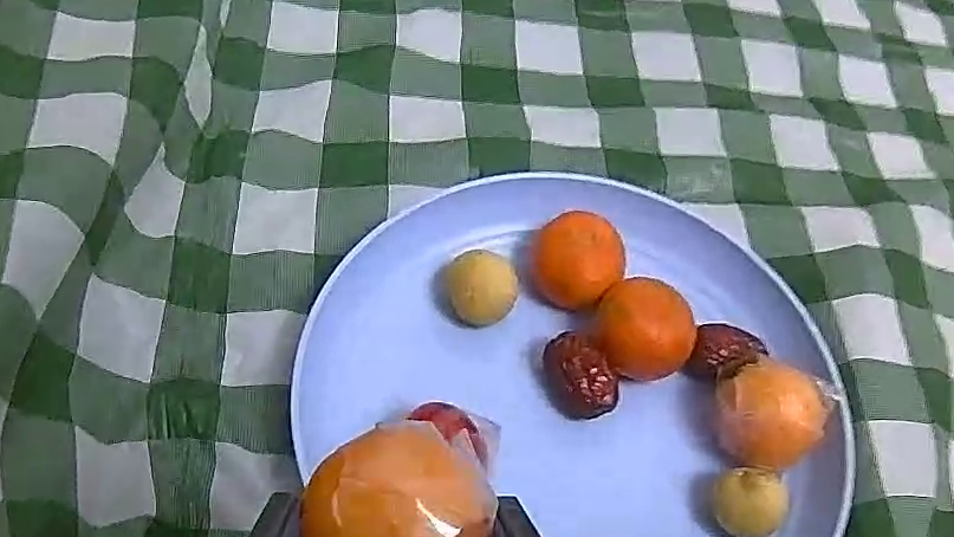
Reading the picture like a line of English text, which of the yellow fruit at pixel (481, 284) or the orange at pixel (646, 321) would you reach first?
the yellow fruit

If the arm is centered on the orange at pixel (646, 321) and needs to be centered on the yellow fruit at pixel (481, 284), does it move right or left in the camera view?
left

